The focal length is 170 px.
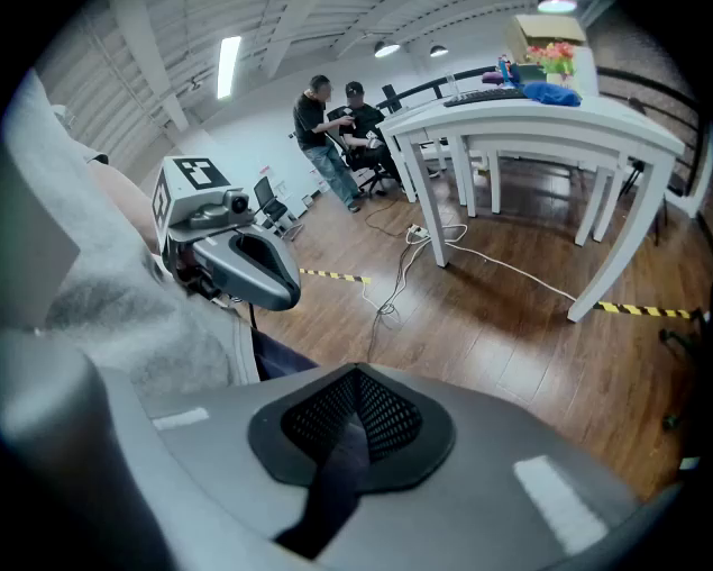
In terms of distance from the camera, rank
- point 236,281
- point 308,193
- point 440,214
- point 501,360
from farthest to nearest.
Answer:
1. point 308,193
2. point 440,214
3. point 501,360
4. point 236,281

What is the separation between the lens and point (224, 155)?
79.30 inches

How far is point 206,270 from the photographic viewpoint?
0.421 ft

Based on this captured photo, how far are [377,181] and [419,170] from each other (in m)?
1.99

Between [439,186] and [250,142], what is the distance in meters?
3.25

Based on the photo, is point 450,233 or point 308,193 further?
point 308,193

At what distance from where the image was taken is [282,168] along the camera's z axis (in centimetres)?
267.5

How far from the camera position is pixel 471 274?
0.80 meters

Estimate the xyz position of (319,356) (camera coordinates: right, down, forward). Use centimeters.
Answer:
(-23.0, 44.4, 99.8)

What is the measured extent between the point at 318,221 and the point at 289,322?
1.60 m

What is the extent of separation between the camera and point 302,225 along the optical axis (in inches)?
104.15

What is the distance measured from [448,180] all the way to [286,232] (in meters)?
2.66

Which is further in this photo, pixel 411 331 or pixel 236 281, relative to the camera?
pixel 411 331

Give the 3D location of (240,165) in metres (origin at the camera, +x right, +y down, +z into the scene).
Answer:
(-2.037, -2.085, 2.252)

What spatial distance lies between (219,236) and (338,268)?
51.40 inches

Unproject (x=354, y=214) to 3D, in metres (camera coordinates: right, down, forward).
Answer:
(-0.028, -0.850, 1.923)

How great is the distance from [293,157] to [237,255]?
147.01 inches

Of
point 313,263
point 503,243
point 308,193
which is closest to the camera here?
point 503,243

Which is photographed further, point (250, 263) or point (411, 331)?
point (411, 331)

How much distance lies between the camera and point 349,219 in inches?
74.54

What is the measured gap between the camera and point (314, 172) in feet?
9.99

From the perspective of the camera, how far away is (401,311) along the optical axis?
905mm

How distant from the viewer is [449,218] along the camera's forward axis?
43.16 inches
